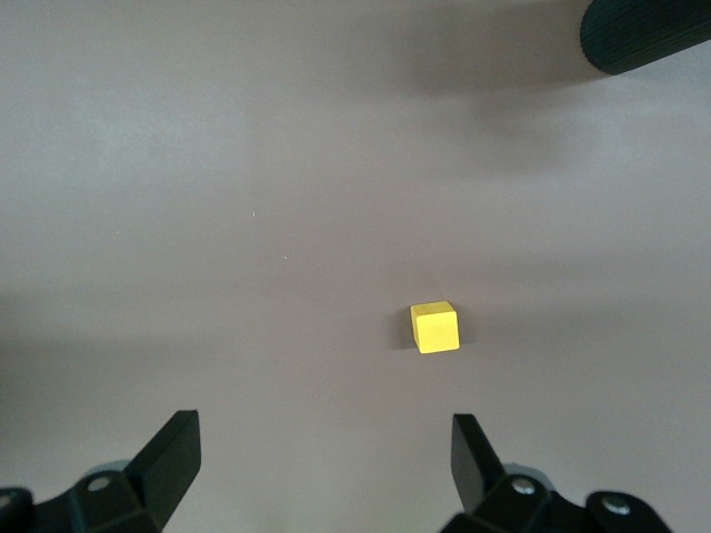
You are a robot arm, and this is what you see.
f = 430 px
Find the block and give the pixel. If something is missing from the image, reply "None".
(433, 327)
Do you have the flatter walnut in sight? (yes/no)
no
